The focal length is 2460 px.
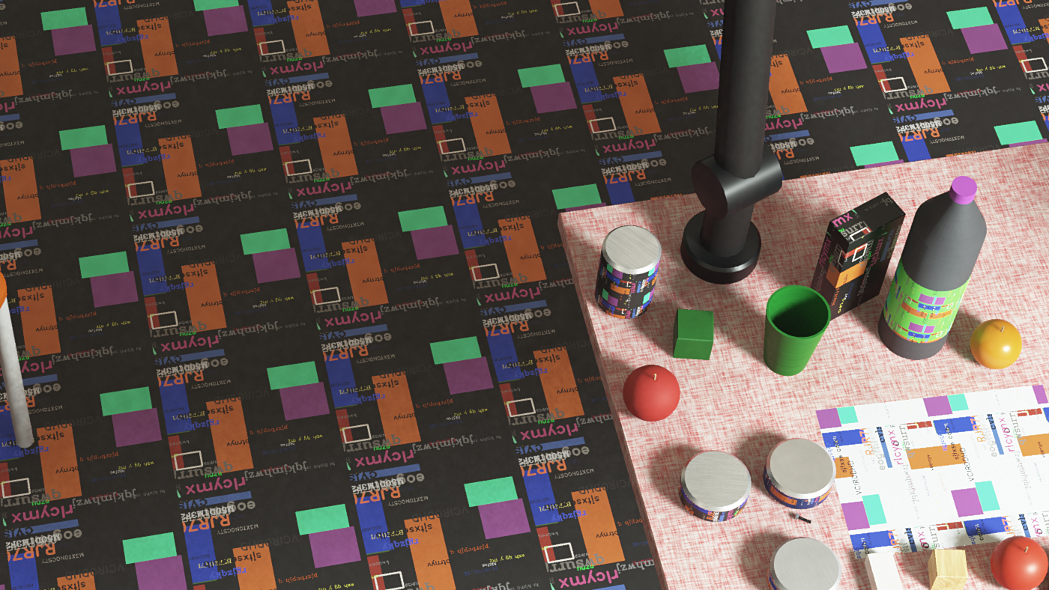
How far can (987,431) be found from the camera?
10.048 feet

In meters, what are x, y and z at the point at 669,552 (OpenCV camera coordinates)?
(0.173, 0.307, 2.938)

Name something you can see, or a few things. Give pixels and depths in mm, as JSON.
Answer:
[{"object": "bottle", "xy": [933, 272], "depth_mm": 2959}]

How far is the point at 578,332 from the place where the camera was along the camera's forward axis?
166.11 inches

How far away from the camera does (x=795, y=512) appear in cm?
298.0

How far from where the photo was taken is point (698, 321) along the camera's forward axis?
120.89 inches

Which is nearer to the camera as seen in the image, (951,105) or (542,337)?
(542,337)

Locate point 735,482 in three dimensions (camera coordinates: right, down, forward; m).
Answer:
(0.253, 0.225, 2.957)

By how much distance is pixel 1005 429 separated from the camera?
3.066 meters

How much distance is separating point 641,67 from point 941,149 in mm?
570

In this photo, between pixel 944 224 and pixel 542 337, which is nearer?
pixel 944 224

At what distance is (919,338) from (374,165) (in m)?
1.545

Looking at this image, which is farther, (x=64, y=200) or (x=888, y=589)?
(x=64, y=200)

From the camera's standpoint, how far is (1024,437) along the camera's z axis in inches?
120.53

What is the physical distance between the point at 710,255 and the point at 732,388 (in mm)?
182

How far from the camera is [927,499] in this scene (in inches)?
118.21

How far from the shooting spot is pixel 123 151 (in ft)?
14.331

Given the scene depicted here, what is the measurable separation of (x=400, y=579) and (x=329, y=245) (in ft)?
2.170
